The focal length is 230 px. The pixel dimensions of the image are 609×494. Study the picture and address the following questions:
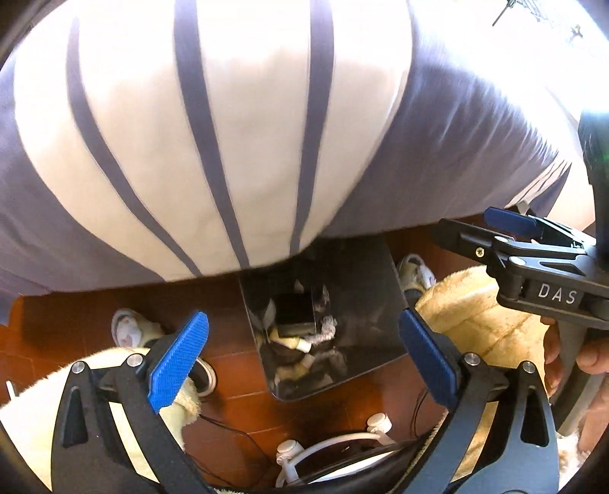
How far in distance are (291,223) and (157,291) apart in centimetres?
37.9

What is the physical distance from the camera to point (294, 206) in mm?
158

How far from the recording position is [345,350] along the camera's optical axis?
424mm

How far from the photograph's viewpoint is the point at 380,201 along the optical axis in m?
0.198

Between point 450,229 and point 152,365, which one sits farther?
point 450,229

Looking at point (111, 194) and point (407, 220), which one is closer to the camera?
point (111, 194)

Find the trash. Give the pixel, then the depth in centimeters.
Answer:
(301, 331), 42.4 centimeters

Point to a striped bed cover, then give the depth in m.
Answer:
[236, 133], 0.092 m

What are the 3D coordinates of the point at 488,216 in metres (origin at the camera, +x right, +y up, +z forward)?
(0.164, 0.027, 0.162)

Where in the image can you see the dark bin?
(381, 289)

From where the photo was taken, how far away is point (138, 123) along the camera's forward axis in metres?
0.068

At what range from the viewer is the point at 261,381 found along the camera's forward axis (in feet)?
1.292

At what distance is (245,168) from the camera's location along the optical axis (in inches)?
4.45

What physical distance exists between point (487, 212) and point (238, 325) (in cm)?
42.9

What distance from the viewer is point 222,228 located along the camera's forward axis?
0.158m

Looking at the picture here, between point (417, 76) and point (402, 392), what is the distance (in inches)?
22.64

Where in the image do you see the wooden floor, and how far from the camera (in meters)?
(228, 372), 0.386 meters

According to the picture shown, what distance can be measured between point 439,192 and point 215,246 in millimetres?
216

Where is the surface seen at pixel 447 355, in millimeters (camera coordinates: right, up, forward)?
(51, -39, 66)

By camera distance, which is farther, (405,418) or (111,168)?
(405,418)

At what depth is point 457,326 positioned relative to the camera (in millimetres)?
286
